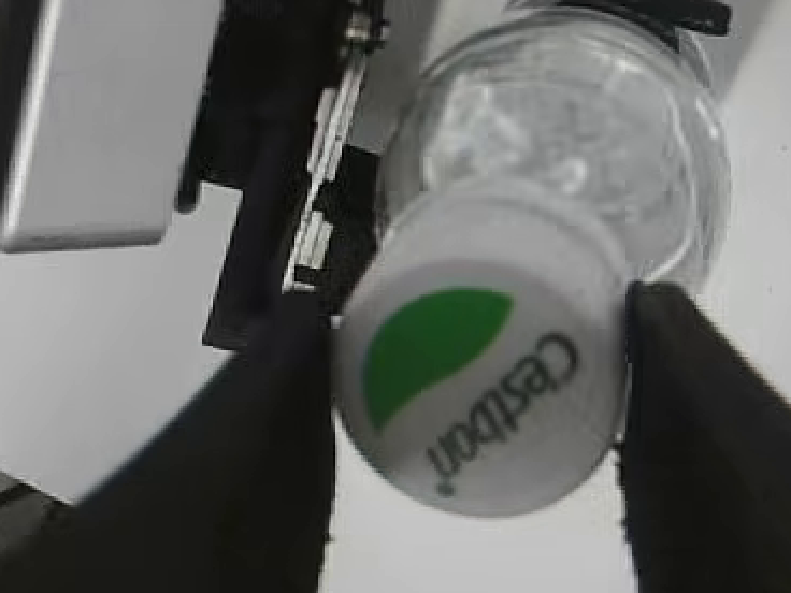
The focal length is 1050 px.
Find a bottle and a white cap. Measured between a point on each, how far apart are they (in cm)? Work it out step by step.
Bottle: pixel (519, 293), depth: about 10.6 cm
White cap: pixel (480, 362), depth: about 10.7 cm
Difference across the image: about 0.8 cm
Depth difference = 10.7 - 10.6 = 0.1 cm
Straight-line distance = sqrt(difference across the image^2 + depth difference^2) = sqrt(0.8^2 + 0.1^2) = 0.8 cm
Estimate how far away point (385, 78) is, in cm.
28.4
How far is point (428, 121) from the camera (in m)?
0.166
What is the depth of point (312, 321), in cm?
10.8
